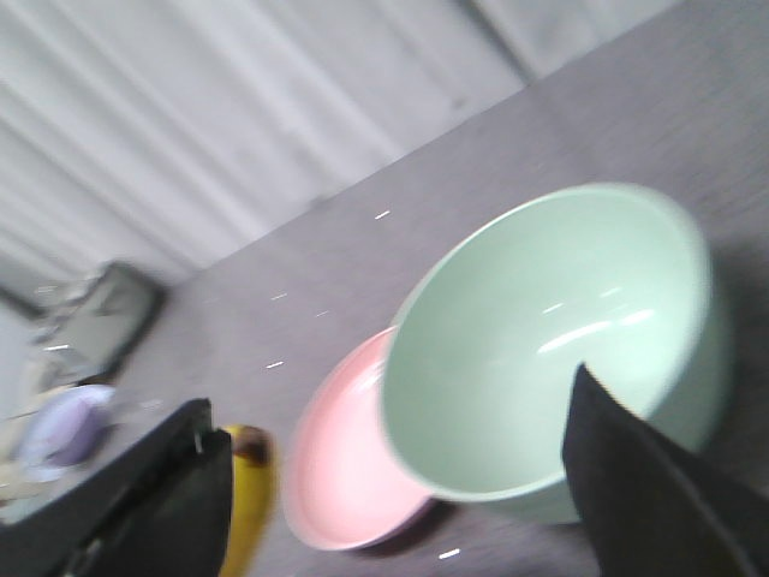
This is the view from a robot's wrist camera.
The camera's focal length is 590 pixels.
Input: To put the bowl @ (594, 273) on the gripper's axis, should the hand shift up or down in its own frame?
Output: Down
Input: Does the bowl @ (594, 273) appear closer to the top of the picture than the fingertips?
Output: Yes
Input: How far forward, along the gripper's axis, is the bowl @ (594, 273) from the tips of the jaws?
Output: 0.259 metres
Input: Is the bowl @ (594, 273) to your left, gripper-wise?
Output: No
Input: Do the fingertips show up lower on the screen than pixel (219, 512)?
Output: No
